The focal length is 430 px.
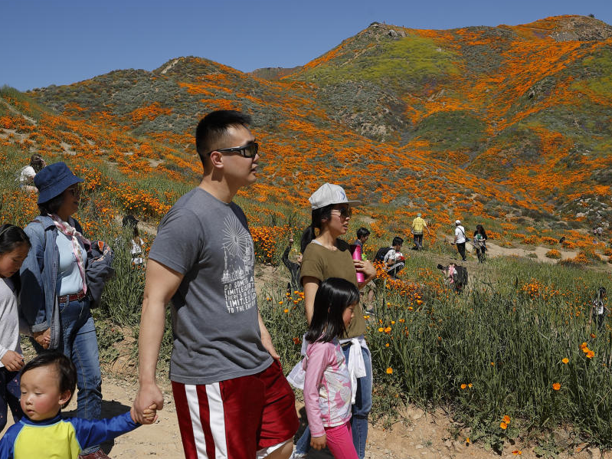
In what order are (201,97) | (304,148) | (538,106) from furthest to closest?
(538,106), (201,97), (304,148)

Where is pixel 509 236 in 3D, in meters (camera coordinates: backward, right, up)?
(-20.11, 9.38, -0.31)

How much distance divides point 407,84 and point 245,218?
58.8m

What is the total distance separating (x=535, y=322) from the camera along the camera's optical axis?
3931mm

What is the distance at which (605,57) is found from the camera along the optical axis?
43.5 m

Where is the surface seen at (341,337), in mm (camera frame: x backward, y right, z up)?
(-2647, 213, -656)

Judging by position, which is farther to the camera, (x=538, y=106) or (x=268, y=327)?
(x=538, y=106)

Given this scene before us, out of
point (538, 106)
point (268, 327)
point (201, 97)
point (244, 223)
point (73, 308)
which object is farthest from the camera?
point (538, 106)

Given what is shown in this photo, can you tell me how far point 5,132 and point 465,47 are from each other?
65.1m

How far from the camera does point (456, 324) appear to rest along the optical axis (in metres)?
4.11

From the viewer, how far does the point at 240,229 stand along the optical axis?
6.61 feet

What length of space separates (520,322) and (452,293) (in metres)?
0.99

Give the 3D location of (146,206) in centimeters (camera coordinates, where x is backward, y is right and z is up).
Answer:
(-1031, -379, 55)

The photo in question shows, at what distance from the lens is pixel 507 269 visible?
9.77m

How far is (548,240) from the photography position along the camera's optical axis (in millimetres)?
19951

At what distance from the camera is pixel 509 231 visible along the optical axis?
20.9m

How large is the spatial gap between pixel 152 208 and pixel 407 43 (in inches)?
2693

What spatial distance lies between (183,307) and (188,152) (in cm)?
2527

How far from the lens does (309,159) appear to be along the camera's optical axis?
27544 millimetres

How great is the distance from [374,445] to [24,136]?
17348 mm

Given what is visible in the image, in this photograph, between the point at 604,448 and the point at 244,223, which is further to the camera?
the point at 604,448

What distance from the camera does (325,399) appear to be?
2.47 metres
